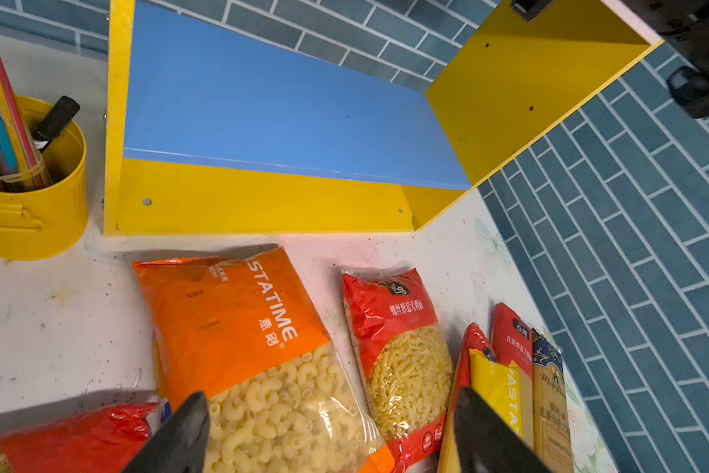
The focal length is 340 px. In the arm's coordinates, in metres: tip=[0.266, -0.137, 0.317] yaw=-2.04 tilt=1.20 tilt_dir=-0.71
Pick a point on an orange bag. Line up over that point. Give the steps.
Orange bag: pixel (234, 321)
Going straight down, the gripper lands at: (147, 469)
Error right in the image ≈ 0.037 m
Error up in the image ≈ 0.106 m
Image right, in the arm's axes = (cos(yaw), sin(yaw)) = (cos(-2.04), sin(-2.04)) = (-0.452, -0.892)
Image up, in the arm's axes = (-sin(yaw), cos(yaw)) = (0.892, -0.452)
Move = error right × image right + error up × image up = 0.037 × (-0.452, -0.892) + 0.106 × (0.892, -0.452) = (0.078, -0.081) m
New position = tip + move = (0.266, -0.137) + (0.078, -0.081) = (0.344, -0.218) m
Length of the move = √(0.078² + (-0.081)²) = 0.112 m
Lined up to begin with (within 0.02 m)? 0.112 ≥ 0.02, so no
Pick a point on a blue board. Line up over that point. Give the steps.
Blue board: pixel (277, 105)
Going straight down, the gripper lands at: (147, 469)
Error right in the image ≈ 0.027 m
Error up in the image ≈ 0.325 m
Image right, in the arm's axes = (cos(yaw), sin(yaw)) = (cos(-2.04), sin(-2.04)) = (-0.452, -0.892)
Image up, in the arm's axes = (-sin(yaw), cos(yaw)) = (0.892, -0.452)
Move = error right × image right + error up × image up = 0.027 × (-0.452, -0.892) + 0.325 × (0.892, -0.452) = (0.278, -0.171) m
New position = tip + move = (0.266, -0.137) + (0.278, -0.171) = (0.544, -0.308) m
Length of the move = √(0.278² + (-0.171)²) = 0.326 m
Lined up to begin with (within 0.02 m)? 0.326 ≥ 0.02, so no
